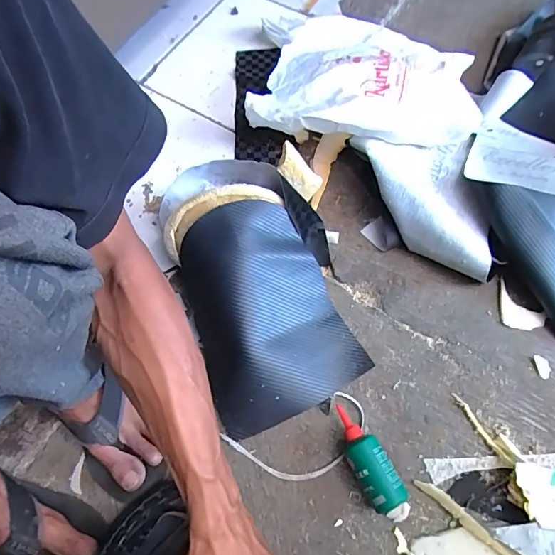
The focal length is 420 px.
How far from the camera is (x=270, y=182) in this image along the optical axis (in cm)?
56.6

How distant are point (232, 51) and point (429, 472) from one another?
0.729 metres

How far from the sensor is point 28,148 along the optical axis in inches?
9.14

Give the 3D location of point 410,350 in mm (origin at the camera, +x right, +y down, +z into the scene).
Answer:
(174, 96, 551)

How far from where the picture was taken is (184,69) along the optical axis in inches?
29.85

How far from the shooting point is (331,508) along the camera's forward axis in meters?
0.484

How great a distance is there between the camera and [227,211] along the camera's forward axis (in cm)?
53.5

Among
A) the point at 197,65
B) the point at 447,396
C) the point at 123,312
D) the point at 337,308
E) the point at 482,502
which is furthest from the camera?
the point at 197,65

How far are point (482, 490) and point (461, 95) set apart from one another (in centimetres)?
55.4

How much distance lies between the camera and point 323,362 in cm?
54.5

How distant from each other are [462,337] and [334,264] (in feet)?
0.647

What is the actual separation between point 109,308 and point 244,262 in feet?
0.657

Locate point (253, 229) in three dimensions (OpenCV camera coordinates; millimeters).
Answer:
(-31, -61, 542)

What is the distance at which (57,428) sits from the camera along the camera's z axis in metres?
0.545

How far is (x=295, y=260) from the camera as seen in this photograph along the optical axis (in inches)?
22.10

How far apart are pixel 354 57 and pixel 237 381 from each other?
0.509 m

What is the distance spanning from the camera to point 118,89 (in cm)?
28.4

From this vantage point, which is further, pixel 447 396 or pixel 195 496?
pixel 447 396

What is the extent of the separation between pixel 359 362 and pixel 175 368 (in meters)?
0.267

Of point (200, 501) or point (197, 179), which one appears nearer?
point (200, 501)

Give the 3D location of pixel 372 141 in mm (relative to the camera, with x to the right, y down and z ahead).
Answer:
(135, -194, 603)

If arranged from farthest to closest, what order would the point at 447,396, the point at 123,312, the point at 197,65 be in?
the point at 197,65, the point at 447,396, the point at 123,312

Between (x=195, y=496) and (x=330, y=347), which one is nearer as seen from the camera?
(x=195, y=496)
